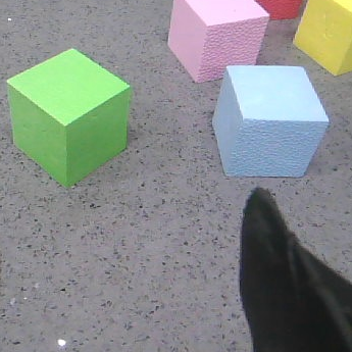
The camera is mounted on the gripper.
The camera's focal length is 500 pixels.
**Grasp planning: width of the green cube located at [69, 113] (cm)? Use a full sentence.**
The estimated width of the green cube located at [69, 113] is 9.2 cm.

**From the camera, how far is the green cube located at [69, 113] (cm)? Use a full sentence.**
Looking through the camera, the green cube located at [69, 113] is about 31.6 cm away.

